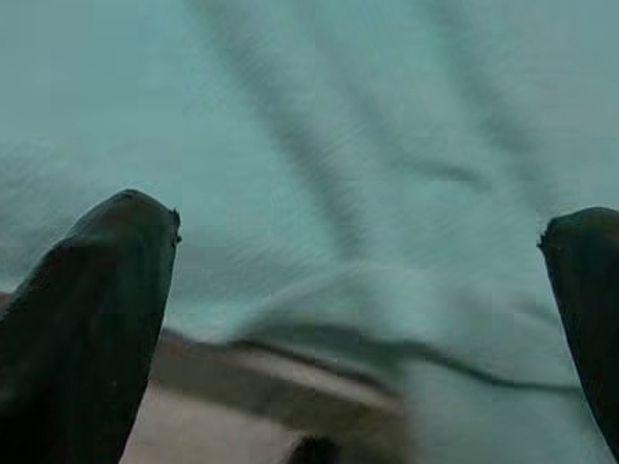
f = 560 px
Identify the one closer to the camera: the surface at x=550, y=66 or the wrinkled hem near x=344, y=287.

the wrinkled hem near x=344, y=287

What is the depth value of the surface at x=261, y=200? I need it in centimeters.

17.6 centimeters

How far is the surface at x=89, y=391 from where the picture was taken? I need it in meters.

0.068 meters

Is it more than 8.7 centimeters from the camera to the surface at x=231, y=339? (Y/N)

Y

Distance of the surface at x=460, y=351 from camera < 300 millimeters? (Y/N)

Y

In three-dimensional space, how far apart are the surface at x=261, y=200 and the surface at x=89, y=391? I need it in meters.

0.113 meters

